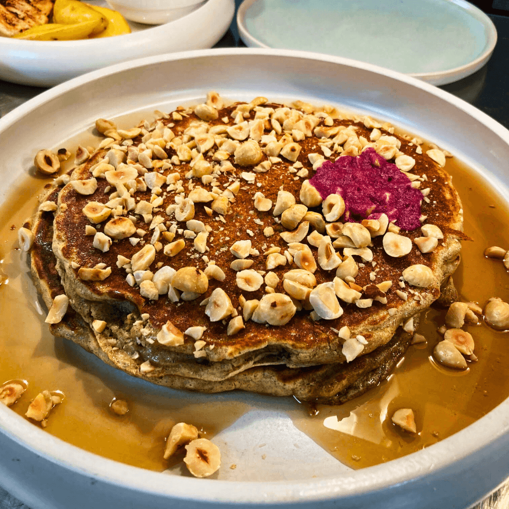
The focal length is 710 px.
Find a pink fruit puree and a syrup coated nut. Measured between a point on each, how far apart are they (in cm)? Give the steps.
Pink fruit puree: at (370, 189), depth ≈ 30.2 cm
Syrup coated nut: at (274, 309), depth ≈ 25.6 cm
Difference in the image plane ≈ 6.4 cm
Depth difference = 30.2 - 25.6 = 4.6 cm
Straight-line distance = √(difference in the image plane² + depth difference²) = √(6.4² + 4.6²) = 7.9 cm
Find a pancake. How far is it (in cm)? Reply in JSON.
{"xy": [252, 345], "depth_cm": 25.4}
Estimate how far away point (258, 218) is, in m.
0.293
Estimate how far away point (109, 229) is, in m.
0.281
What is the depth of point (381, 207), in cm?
29.6
